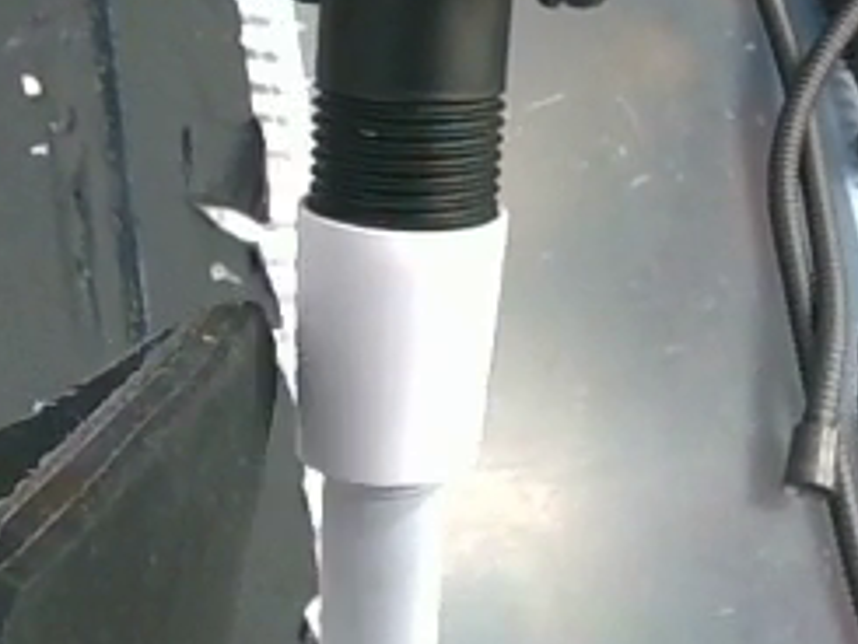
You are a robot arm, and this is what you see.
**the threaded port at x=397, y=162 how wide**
1.3 cm

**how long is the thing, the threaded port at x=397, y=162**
1.9 cm

